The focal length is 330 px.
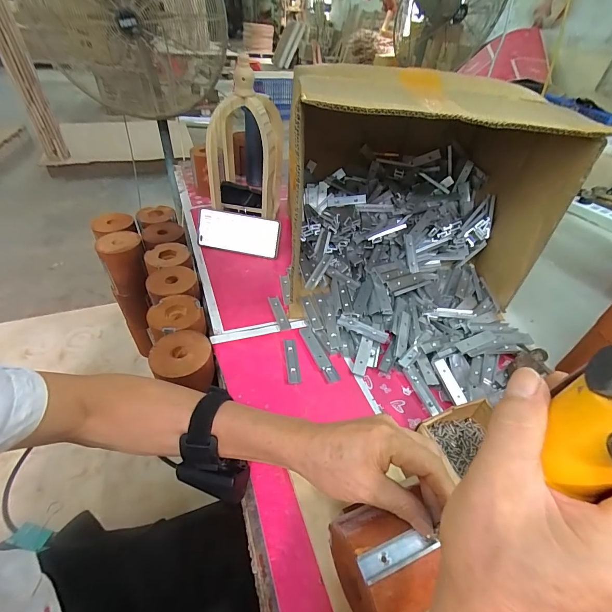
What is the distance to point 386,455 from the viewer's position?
24.6 cm

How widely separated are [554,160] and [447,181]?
0.243m

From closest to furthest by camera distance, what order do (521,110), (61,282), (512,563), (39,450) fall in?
(512,563) < (521,110) < (39,450) < (61,282)

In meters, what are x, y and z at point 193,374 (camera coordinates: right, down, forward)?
(-0.142, 0.086, 0.420)

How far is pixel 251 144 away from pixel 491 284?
0.574 meters

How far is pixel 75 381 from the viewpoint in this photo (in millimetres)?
308

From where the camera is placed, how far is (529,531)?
0.131 meters

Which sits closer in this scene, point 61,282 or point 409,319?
point 409,319

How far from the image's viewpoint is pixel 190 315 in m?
0.498

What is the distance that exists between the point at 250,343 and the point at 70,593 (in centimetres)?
31.5

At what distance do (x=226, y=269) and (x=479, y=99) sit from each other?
0.491 meters

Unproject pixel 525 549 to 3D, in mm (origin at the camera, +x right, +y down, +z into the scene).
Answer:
(86, 95, 130)

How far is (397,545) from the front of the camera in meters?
0.253

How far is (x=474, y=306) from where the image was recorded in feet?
1.855

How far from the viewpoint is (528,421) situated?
0.142 meters

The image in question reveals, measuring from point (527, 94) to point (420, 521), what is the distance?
581 millimetres

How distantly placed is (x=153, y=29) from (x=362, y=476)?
51.28 inches

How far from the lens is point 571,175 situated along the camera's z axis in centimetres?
43.0

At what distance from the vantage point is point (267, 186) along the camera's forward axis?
2.062 ft

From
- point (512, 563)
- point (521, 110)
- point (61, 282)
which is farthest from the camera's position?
point (61, 282)

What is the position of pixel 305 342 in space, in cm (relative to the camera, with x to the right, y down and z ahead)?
(0.0, 5.5, 50.3)

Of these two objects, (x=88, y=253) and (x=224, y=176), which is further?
(x=88, y=253)

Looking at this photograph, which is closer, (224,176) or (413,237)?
(413,237)
